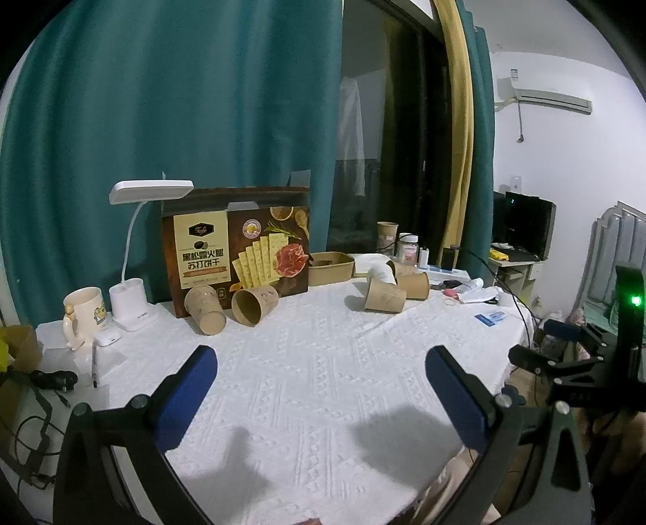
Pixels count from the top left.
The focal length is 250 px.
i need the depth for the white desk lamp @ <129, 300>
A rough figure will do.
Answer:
Approximately 16 inches
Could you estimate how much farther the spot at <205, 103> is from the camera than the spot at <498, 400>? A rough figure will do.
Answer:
Approximately 15 inches
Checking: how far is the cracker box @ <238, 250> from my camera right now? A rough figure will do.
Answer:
Approximately 20 inches
